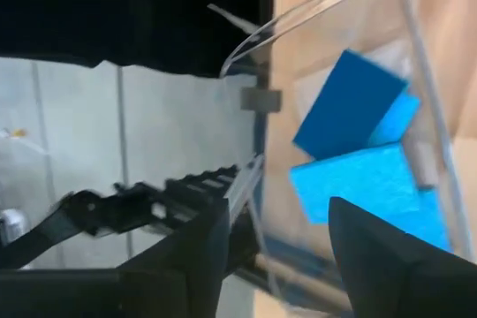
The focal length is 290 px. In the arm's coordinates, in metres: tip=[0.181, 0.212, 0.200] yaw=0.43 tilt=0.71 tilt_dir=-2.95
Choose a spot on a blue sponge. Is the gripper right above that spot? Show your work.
Blue sponge: at (365, 176)
Spot straight below the gripper: (395, 152)
Offset right in the picture ~ -0.023 m
Offset up in the picture ~ -0.025 m
Picture right, in the arm's axes = (cos(yaw), sin(yaw)) = (cos(0.43), sin(0.43)) = (0.909, 0.417)
Picture up, in the arm's axes = (-sin(yaw), cos(yaw)) = (-0.417, 0.909)
Move = offset right * picture right + offset up * picture up = -0.023 * (0.909, 0.417) + (-0.025) * (-0.417, 0.909) = (-0.010, -0.032) m
Goal = tip + move = (0.181, 0.212) + (-0.010, -0.032) = (0.171, 0.180) m
Length of the move = sqrt((-0.010)**2 + (-0.032)**2) = 0.034 m
Lined up (within 0.02 m)? 0.034 >= 0.02, so no
